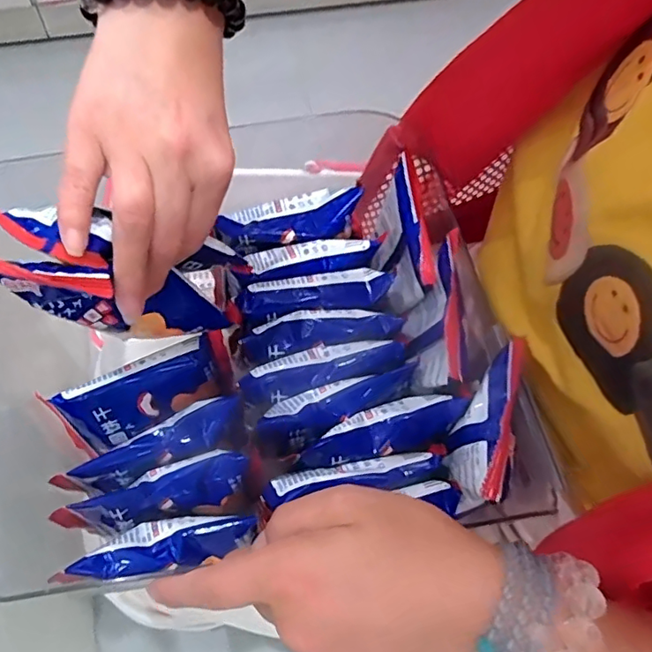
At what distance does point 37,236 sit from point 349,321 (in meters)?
0.178

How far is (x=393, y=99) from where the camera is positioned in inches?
56.30

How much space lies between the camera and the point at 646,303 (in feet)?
0.706

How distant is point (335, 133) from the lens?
1432 millimetres

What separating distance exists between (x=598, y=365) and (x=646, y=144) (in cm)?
8.4

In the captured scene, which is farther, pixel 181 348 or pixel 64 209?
pixel 181 348

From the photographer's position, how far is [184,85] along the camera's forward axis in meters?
0.238

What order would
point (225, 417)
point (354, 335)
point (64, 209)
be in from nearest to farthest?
point (64, 209), point (225, 417), point (354, 335)

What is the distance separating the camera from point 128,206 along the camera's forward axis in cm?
22.5

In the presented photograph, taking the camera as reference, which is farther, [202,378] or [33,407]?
[33,407]

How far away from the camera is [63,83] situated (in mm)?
1229

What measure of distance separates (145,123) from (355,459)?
0.197 metres

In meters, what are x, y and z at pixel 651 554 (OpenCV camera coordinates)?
(0.119, 0.088, 0.207)

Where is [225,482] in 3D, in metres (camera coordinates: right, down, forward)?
(-0.059, 0.089, 0.285)

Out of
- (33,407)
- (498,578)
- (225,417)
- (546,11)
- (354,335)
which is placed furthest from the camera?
(33,407)

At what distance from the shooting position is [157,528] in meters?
0.266

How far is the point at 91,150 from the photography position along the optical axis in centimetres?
22.7

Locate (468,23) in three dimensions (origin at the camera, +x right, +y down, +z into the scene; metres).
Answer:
(0.288, -0.641, 1.364)

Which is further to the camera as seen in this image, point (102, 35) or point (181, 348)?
point (181, 348)

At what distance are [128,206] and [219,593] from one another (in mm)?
163

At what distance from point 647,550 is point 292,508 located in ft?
0.440

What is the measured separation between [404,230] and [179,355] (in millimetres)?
164

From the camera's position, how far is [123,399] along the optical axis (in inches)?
11.83
